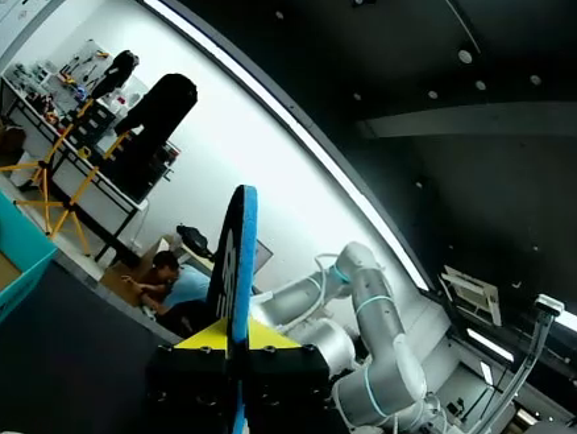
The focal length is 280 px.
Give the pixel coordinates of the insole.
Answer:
(237, 285)

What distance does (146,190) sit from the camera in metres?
2.445

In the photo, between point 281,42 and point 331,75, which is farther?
point 331,75

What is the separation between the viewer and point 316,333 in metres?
0.405

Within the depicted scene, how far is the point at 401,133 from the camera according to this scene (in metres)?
2.573

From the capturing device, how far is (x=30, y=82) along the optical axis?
1748 millimetres

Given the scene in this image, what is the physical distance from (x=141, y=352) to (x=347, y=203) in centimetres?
347.1

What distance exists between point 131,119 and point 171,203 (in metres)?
1.423

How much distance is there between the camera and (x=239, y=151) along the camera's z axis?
125.19 inches

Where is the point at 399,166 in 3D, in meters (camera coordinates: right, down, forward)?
(1.553, -0.669, 3.588)

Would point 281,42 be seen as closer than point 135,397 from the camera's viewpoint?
No

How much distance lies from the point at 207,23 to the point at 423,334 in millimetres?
5963

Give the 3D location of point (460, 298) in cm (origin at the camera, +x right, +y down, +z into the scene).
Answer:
(280.8, 127.5, 371.0)

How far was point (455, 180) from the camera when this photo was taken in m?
2.976

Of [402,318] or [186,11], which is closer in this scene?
[186,11]

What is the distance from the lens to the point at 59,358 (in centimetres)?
42.1

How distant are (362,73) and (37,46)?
3744 millimetres

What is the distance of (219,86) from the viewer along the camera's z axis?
298.5 centimetres
